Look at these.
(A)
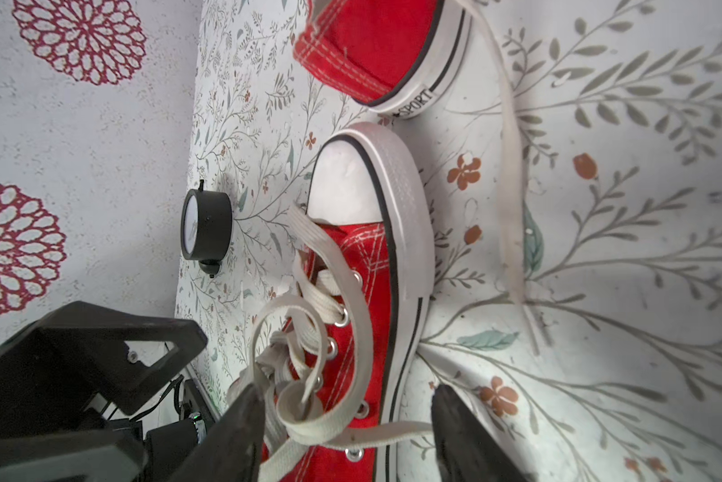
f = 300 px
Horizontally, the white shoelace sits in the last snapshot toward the right.
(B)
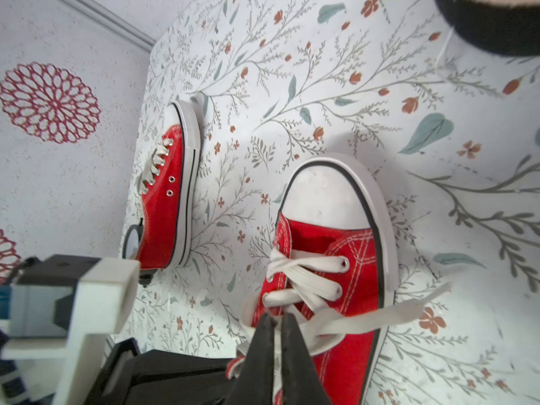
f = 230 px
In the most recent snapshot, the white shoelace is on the left.
